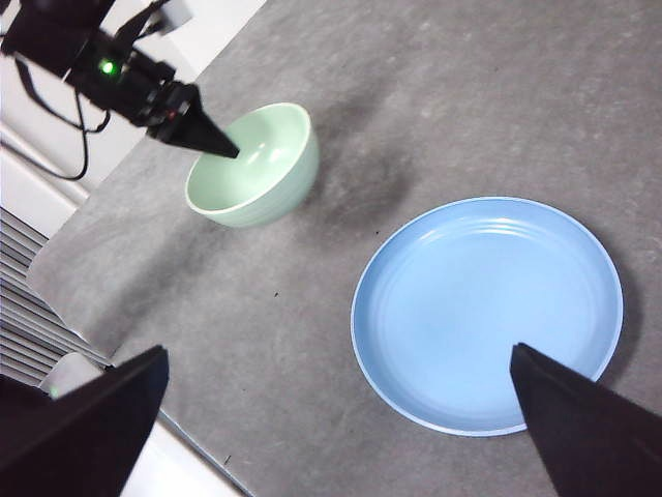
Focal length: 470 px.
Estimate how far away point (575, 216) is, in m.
0.386
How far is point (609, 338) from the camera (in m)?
0.306
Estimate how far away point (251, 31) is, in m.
0.872
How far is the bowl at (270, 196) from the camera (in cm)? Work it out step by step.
Real span ≈ 13.2 cm
Opposite edges: (213, 219), (309, 115)
Span in pixels = √((309 - 213)² + (219 - 115)²) = 142 px
Depth = focal length × real span / span in pixels = 470 × 13.2 / 142 = 43.7 cm
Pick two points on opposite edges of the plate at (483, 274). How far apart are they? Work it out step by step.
Real span ≈ 19.5 cm
Opposite edges: (373, 389), (594, 238)
Span in pixels = √((594 - 373)² + (389 - 238)²) = 268 px
